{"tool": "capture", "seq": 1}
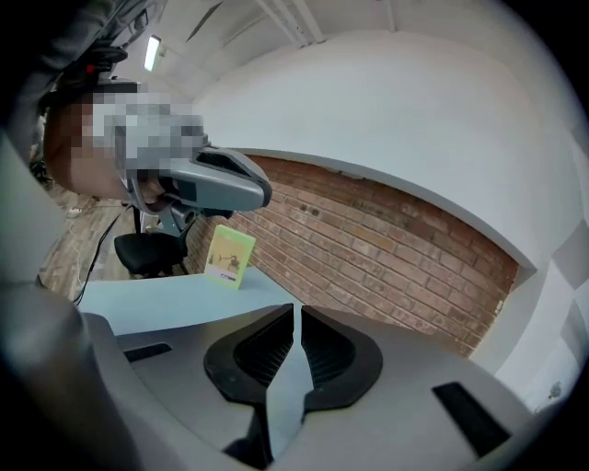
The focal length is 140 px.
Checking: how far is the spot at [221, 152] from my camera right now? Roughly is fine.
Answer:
The depth is 5 inches.
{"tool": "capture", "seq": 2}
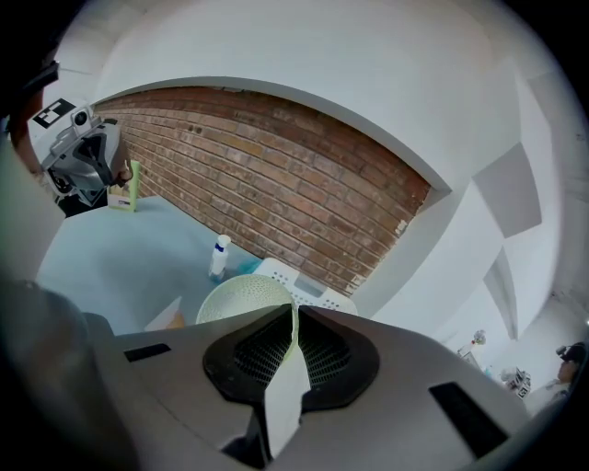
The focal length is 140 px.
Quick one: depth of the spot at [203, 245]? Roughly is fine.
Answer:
Roughly 22 inches from the viewpoint.
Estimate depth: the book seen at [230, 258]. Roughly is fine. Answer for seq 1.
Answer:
The depth is 21 inches.
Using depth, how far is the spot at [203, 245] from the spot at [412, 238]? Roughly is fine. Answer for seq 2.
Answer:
Straight line: 34 inches.
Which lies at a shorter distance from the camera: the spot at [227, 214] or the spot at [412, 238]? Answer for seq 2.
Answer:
Closer: the spot at [412, 238]
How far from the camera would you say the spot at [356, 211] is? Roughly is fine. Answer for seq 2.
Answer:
About 21 inches from the camera.
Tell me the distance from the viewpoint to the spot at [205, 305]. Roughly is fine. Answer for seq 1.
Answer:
About 16 inches.
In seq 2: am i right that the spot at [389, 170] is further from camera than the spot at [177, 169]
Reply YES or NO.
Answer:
NO
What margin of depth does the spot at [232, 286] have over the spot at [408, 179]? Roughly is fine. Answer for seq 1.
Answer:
The spot at [232, 286] sits 7 inches further back.
